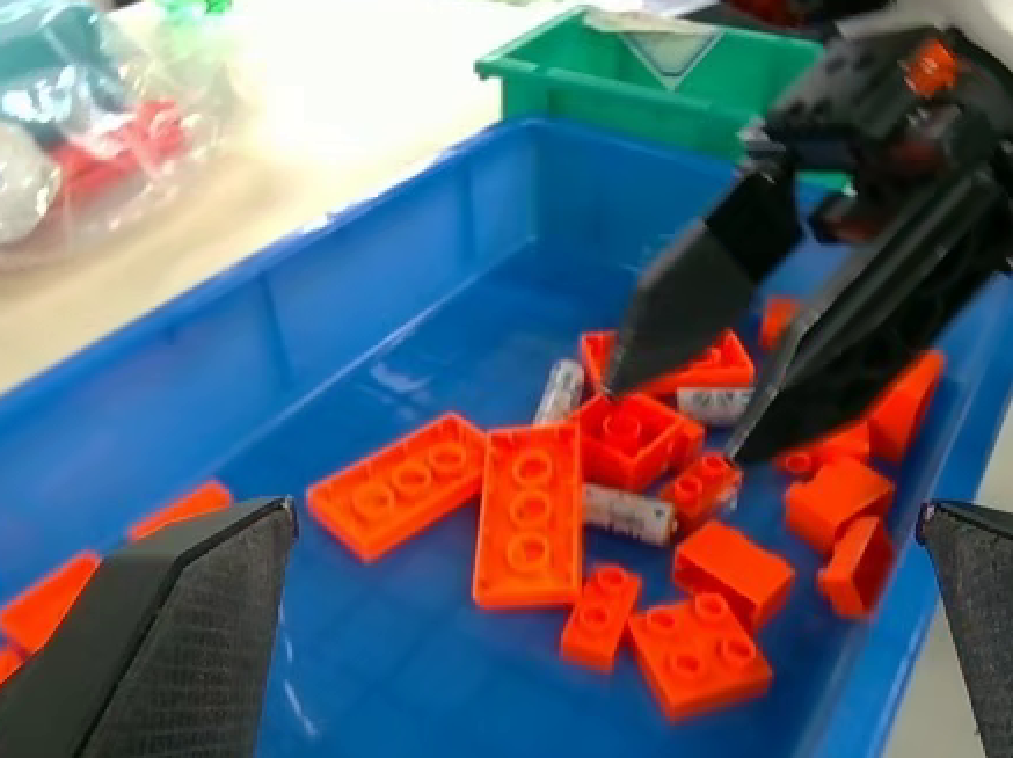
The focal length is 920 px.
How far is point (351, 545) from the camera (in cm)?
25.9
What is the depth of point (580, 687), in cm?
23.2
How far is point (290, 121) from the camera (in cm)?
53.2
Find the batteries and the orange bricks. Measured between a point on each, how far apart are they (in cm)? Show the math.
Batteries: pixel (633, 513), depth: about 26.7 cm
Orange bricks: pixel (527, 508), depth: about 26.1 cm
Gap across the image: about 3.1 cm
Depth gap = 26.7 - 26.1 = 0.6 cm
Distance = sqrt(gap across the image^2 + depth gap^2) = sqrt(3.1^2 + 0.6^2) = 3.2 cm
